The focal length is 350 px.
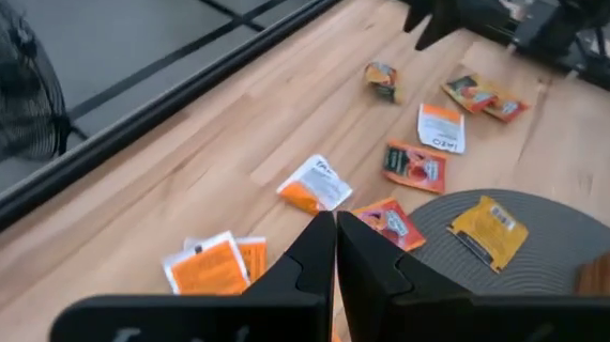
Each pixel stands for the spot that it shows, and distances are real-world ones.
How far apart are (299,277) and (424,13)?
0.495 metres

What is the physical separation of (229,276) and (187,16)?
212.2 centimetres

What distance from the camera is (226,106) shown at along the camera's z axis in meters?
0.455

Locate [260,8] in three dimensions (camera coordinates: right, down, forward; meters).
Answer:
(-0.285, -1.046, 2.204)

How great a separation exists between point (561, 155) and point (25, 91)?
1.432 m

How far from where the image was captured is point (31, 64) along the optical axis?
1.063 meters

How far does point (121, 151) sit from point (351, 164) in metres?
0.267

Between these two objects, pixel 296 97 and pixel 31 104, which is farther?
pixel 31 104

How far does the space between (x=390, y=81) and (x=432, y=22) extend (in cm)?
10.2

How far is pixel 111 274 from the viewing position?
31.1 centimetres

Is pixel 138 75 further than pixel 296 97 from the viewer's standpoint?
Yes

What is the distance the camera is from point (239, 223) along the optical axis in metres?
0.356

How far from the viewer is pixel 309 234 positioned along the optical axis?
87 mm

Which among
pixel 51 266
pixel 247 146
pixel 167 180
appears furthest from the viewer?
pixel 247 146

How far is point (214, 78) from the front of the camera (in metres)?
0.469

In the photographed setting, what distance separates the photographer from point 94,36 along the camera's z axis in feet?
6.052

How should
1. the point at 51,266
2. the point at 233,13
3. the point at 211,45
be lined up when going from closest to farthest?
1. the point at 51,266
2. the point at 211,45
3. the point at 233,13

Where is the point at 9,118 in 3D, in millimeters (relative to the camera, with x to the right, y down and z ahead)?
(-1019, -183, 1178)

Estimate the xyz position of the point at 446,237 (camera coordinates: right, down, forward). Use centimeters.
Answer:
(15.3, 7.2, 37.3)

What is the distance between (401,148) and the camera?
44.1cm

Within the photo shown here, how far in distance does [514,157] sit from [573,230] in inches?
4.36

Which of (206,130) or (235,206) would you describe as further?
(206,130)

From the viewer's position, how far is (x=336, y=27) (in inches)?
23.62
